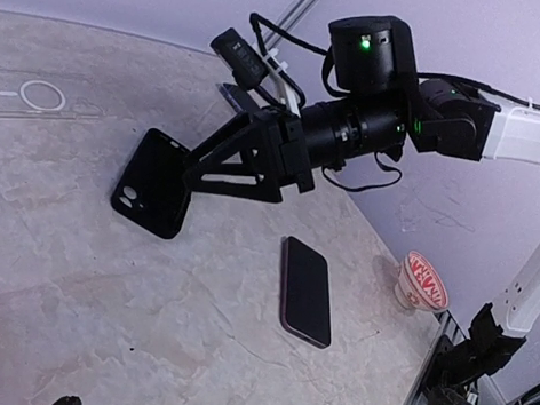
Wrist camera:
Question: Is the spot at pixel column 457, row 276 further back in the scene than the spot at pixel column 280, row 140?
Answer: yes

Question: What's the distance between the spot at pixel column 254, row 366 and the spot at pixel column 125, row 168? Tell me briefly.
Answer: Straight line: 240 millimeters.

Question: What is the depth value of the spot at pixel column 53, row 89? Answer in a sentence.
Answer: The depth is 402 millimeters.

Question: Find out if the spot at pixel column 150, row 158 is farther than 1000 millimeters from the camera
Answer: no

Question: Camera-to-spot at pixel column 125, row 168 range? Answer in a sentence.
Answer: It's about 407 millimeters away.

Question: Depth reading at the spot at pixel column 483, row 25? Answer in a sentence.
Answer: It's roughly 684 millimeters from the lens.

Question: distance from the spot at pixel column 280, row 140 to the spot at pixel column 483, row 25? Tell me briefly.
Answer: Estimated: 641 millimeters.

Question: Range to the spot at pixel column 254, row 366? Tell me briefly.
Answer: Estimated at 352 millimeters.

